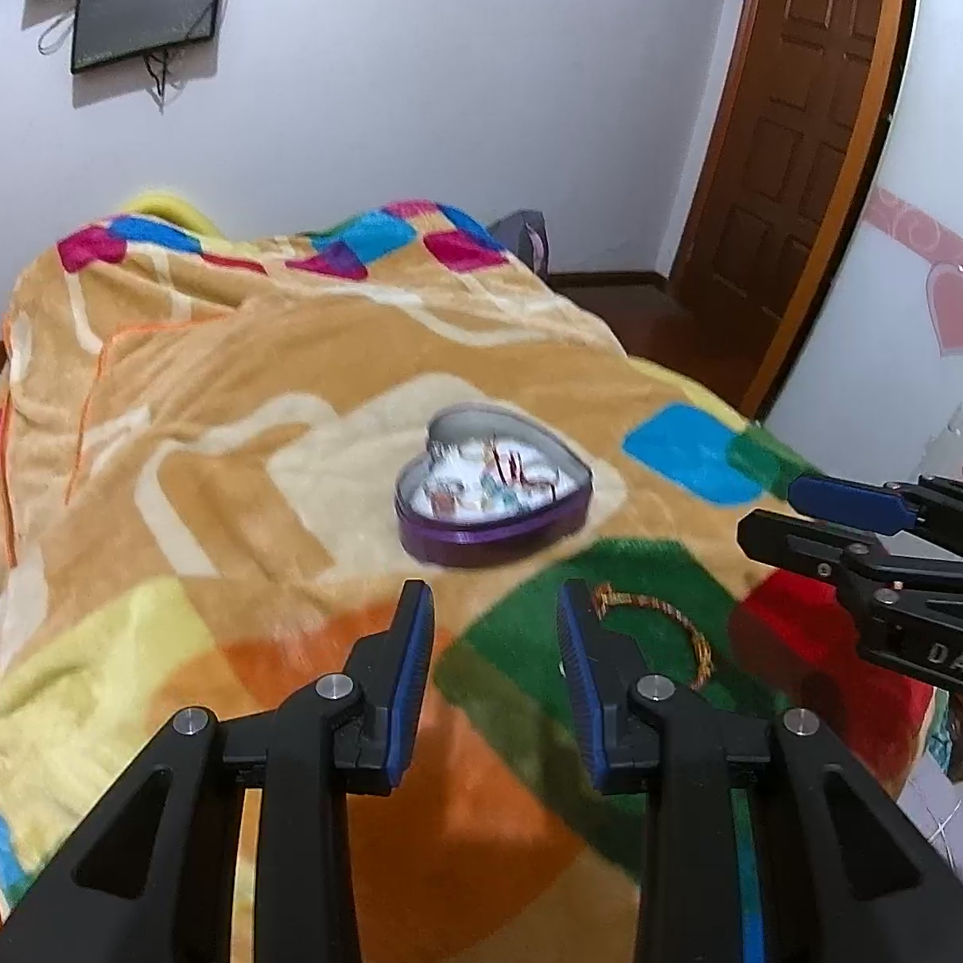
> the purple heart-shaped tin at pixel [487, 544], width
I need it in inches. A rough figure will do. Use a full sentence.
The purple heart-shaped tin at pixel [487, 544] has a width of 4 in.
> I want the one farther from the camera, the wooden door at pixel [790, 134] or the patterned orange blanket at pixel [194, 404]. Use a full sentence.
Of the wooden door at pixel [790, 134] and the patterned orange blanket at pixel [194, 404], the camera is farther from the wooden door.
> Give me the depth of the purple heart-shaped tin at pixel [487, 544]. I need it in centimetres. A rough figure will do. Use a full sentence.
The range from the camera to the purple heart-shaped tin at pixel [487, 544] is 23 cm.
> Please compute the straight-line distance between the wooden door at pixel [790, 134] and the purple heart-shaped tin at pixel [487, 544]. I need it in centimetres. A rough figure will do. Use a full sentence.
The real-world distance between the wooden door at pixel [790, 134] and the purple heart-shaped tin at pixel [487, 544] is approximately 201 cm.
